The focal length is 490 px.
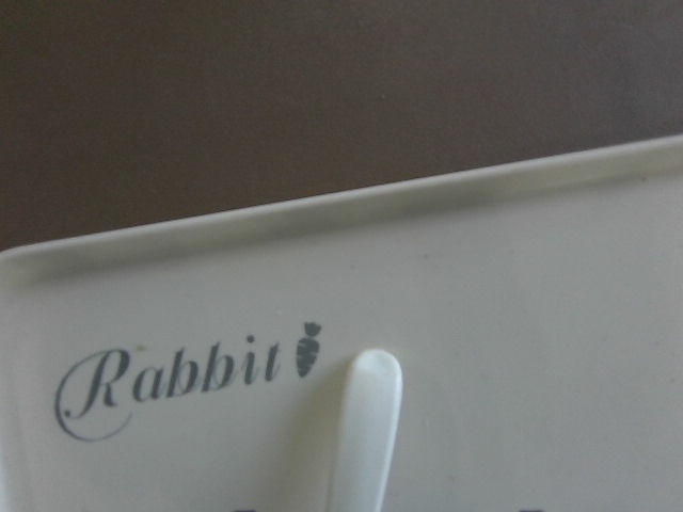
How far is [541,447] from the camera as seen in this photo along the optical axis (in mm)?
153

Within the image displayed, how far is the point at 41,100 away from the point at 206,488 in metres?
0.136

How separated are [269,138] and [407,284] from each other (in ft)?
0.210

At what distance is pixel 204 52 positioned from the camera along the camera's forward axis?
0.159 meters

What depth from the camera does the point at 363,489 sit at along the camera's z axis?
153mm

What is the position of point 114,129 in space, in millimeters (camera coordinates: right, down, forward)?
(-74, -40, 160)

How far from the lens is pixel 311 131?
0.158m

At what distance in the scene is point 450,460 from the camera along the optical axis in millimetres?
154

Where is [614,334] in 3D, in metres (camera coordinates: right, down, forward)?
(0.084, 0.025, 0.153)

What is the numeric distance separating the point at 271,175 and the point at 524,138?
0.081m

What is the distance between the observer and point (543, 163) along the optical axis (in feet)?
0.498

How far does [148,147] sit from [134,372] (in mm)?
72

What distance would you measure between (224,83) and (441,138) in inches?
2.82

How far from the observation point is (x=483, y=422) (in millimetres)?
154

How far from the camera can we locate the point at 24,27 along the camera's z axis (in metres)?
0.161

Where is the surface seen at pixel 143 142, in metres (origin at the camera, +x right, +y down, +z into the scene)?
(-0.064, -0.036, 0.159)

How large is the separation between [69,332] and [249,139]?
0.275ft

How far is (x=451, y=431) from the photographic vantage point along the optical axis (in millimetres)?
154
